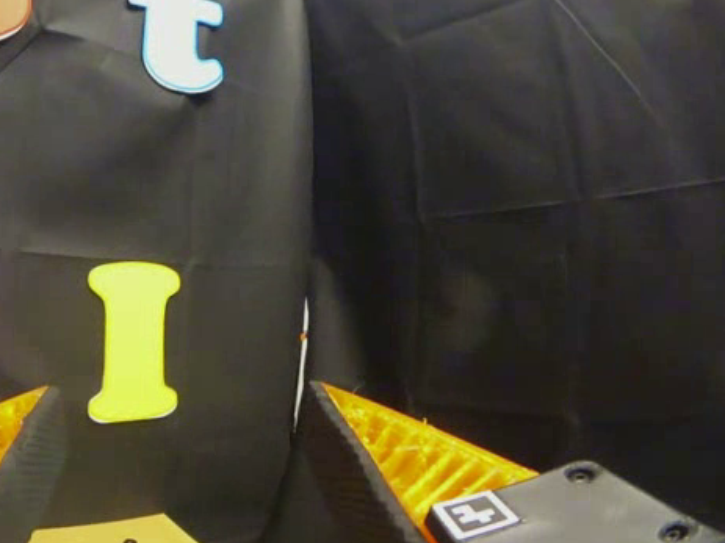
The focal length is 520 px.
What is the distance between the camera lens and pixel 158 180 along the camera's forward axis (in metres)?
0.81

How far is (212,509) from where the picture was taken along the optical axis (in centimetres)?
93.5

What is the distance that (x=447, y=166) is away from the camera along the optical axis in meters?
0.95

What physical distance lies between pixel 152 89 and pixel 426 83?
0.56m

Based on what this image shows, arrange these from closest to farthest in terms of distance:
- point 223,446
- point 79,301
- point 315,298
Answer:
point 79,301 < point 223,446 < point 315,298

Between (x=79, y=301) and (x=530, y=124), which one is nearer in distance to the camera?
(x=79, y=301)

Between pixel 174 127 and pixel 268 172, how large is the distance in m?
0.24

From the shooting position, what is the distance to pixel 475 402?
2.905ft

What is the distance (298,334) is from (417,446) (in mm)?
965

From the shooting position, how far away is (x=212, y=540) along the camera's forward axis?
948 millimetres

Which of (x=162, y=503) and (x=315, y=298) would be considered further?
(x=315, y=298)

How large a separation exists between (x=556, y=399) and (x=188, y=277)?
2.276ft

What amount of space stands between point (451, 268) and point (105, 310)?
0.61m

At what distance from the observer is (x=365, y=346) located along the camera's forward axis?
1.03 meters

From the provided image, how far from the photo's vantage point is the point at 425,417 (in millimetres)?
939

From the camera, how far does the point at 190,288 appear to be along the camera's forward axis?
85.6 centimetres

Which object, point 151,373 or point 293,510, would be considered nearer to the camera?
point 151,373

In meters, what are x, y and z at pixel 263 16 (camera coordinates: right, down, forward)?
(-0.195, -0.671, 1.023)

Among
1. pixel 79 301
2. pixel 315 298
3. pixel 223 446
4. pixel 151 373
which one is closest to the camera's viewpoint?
pixel 79 301

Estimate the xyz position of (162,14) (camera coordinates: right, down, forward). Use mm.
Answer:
(-359, -563, 796)

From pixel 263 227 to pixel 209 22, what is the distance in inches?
19.83

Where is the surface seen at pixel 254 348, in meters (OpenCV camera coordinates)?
(-0.204, 0.174, 0.976)

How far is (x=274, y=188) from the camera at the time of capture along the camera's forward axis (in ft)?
3.36
